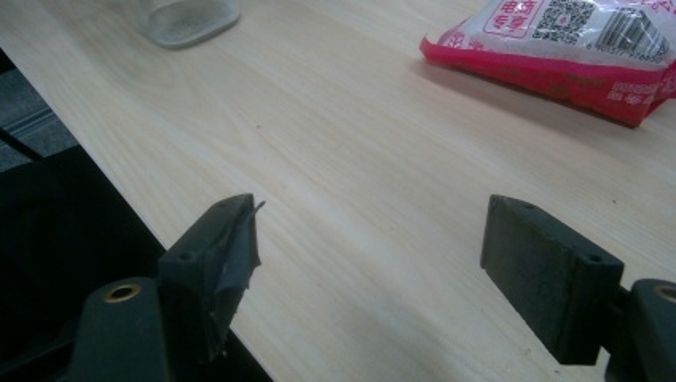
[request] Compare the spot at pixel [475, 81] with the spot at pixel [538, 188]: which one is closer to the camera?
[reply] spot at pixel [538, 188]
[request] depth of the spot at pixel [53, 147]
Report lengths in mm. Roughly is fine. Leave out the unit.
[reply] 1017
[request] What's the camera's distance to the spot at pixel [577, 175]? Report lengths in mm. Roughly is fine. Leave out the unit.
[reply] 174
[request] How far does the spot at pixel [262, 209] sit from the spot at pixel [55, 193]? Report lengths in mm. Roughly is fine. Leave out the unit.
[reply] 250
